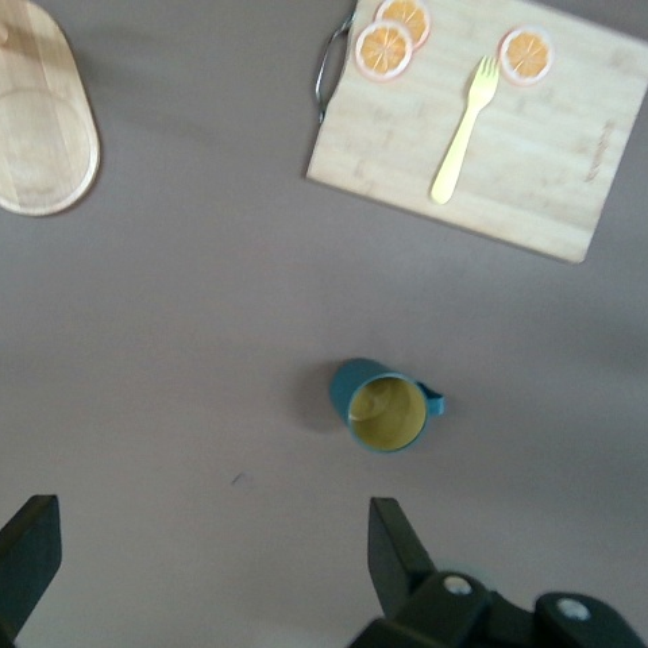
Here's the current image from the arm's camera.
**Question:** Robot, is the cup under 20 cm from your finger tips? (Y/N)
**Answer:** N

